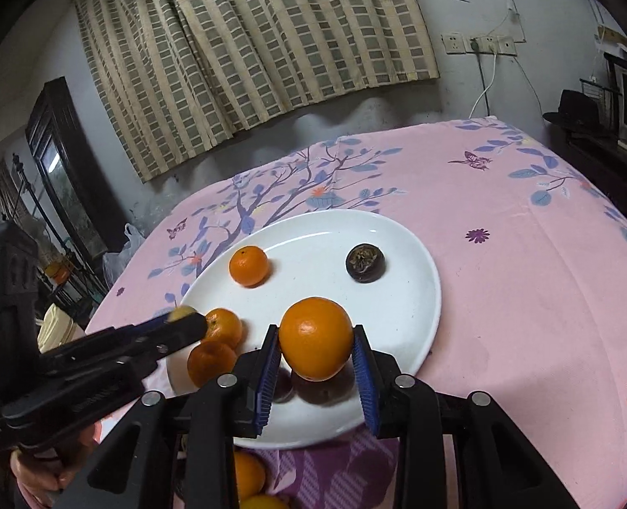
What's the camera's distance to the dark wrinkled fruit at (366, 263)? Answer: 22.9 cm.
The dark wrinkled fruit at (366, 263) is how far from pixel (500, 328)? Answer: 12.9 cm.
the depth at the small mandarin at (249, 266)? Answer: 27.0 cm.
What distance is pixel (242, 88) from the camera at? Answer: 75.0 cm.
Let me know the depth of pixel (504, 326). Answer: 14.9 cm.
What's the front-to-back distance from pixel (500, 328) to pixel (346, 243), relative to the camera? Answer: 12.8 cm.
Say the depth of pixel (501, 114). Answer: 72.8 cm.
